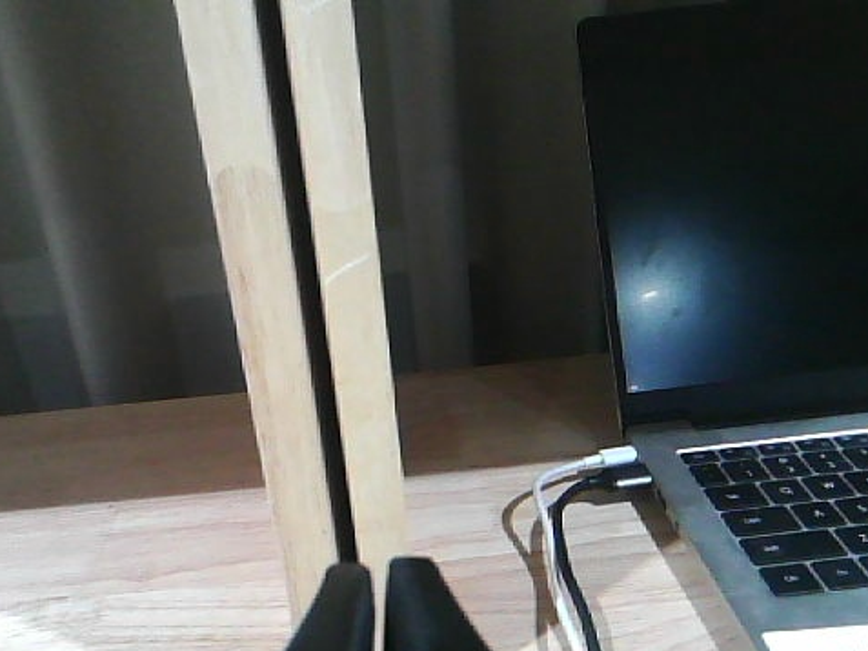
What's the forward offset of the dark keyboard at pixel (867,508) from the fingertips along the tool axis? -> 9.3 inches
Lateral offset, tool tip to the dark keyboard at pixel (867,508)? -> right 8.2 inches
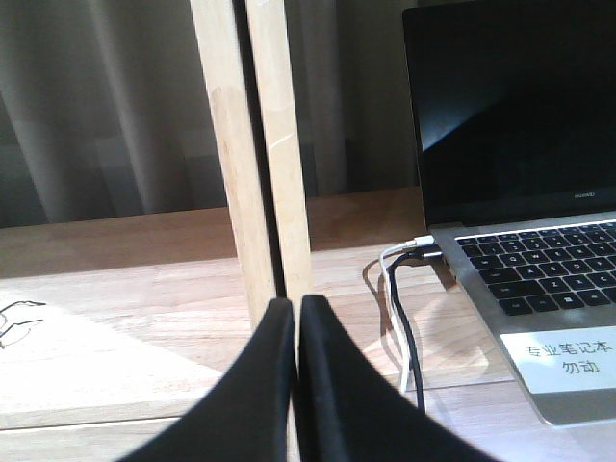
What's the forward offset of the dark keyboard at pixel (554,269) from the fingertips along the tool axis? -> 9.4 inches
Lateral offset, tool tip to the dark keyboard at pixel (554,269)? -> right 8.3 inches
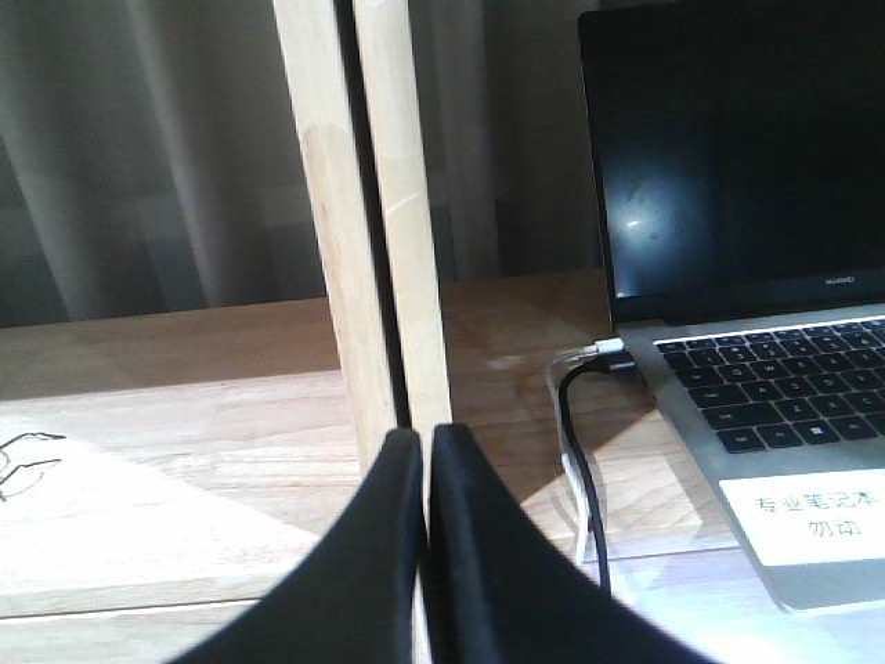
What's the forward offset of the dark keyboard at pixel (797,386) from the fingertips along the tool axis? -> 9.3 inches
Lateral offset, tool tip to the dark keyboard at pixel (797,386)? -> right 8.2 inches
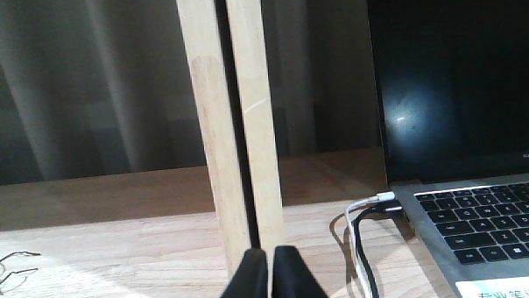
What's the forward offset of the dark keyboard at pixel (504,222) from the fingertips along the tool axis? -> 9.3 inches
Lateral offset, tool tip to the dark keyboard at pixel (504,222)? -> right 8.2 inches
